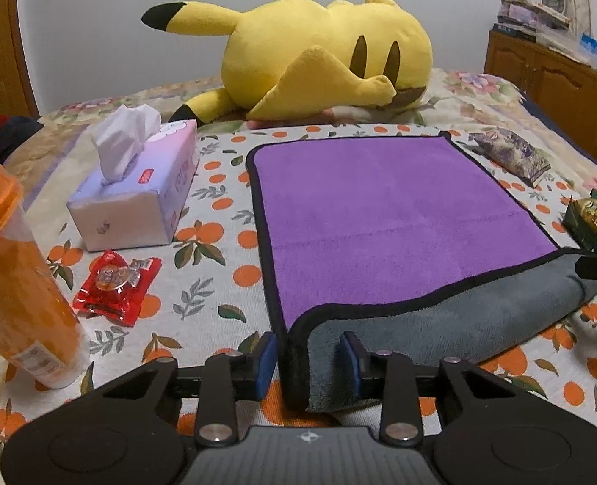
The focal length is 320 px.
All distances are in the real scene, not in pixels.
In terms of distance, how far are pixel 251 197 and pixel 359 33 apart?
38.0 centimetres

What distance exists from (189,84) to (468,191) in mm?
729

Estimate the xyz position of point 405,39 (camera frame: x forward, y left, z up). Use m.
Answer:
(0.445, -0.180, 0.359)

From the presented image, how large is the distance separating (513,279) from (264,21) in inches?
19.54

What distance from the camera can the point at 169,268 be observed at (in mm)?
234

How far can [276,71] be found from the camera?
437 mm

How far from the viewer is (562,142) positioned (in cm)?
56.8

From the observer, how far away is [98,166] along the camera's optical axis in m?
0.244

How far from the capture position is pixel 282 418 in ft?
0.491

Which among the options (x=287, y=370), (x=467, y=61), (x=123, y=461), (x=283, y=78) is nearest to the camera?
(x=123, y=461)

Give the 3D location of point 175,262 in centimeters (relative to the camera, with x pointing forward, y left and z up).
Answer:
(23.7, 9.7, -1.5)

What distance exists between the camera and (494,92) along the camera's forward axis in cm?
75.4

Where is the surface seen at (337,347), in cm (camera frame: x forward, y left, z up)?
(15.0, -1.9, -5.2)

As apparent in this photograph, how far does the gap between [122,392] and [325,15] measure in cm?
58.7

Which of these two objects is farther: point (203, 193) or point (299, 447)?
point (203, 193)

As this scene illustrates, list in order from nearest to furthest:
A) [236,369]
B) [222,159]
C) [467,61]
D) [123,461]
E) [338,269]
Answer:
[123,461] < [236,369] < [338,269] < [222,159] < [467,61]

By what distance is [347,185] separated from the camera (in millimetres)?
311

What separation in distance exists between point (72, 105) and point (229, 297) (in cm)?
81.3

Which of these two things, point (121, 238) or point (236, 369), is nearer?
point (236, 369)

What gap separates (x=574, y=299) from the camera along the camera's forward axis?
18.1cm

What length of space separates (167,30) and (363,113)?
379 mm

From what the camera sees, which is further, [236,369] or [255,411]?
[255,411]

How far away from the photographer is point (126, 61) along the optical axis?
119.9 centimetres
